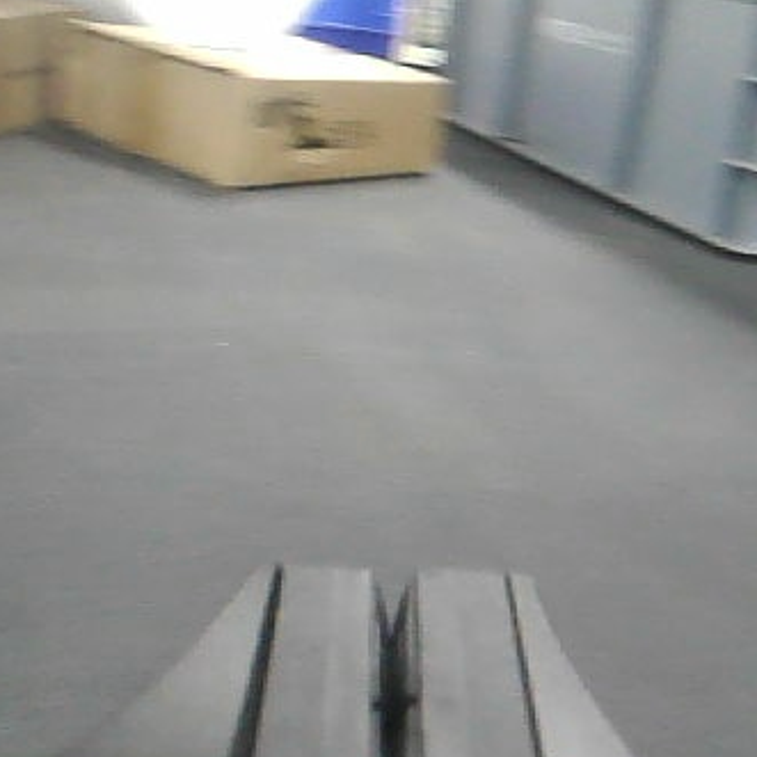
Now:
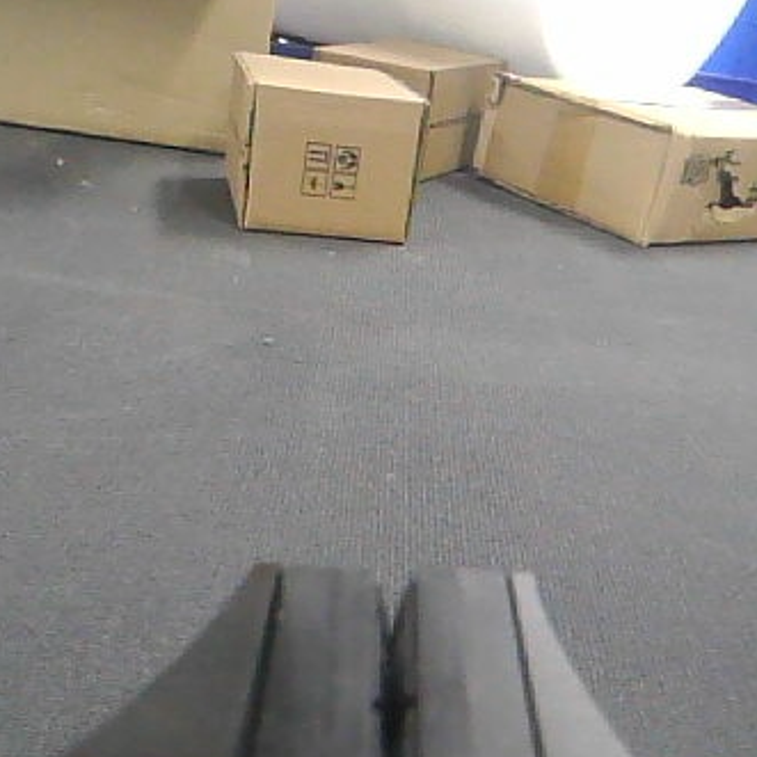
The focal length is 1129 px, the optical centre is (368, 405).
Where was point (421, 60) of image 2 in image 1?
out of view
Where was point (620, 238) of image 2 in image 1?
[203, 183]
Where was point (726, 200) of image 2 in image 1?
[303, 141]
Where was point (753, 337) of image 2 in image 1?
[315, 270]
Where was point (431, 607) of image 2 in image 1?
moved
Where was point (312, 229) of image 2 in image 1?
out of view
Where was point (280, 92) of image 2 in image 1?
out of view
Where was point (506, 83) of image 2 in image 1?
[74, 30]
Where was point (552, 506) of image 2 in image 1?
[49, 449]
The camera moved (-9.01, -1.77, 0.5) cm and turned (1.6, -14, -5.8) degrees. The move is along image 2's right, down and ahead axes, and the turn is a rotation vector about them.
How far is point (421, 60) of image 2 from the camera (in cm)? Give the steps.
In image 1: out of view, so can't triangulate
Depth ≈ 96.5 cm
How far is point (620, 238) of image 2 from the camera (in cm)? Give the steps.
In image 1: (203, 183)
Lens distortion: small
With the camera's turn undone = (203, 183) rotated by (-1.6, 14, 5.8) degrees = (502, 215)
Disparity in x = 502 - 620 = -118 px
Pixels from centre = 502 - 368 = 134 px
Depth = (focal length × move right - pixels from centre × move ahead) / disparity = (1129 × (-9.01) - 134 × 0.5) / (-118) = (-10172.29 - 67) / (-118) = -10239.29 / (-118) = 86.8 cm
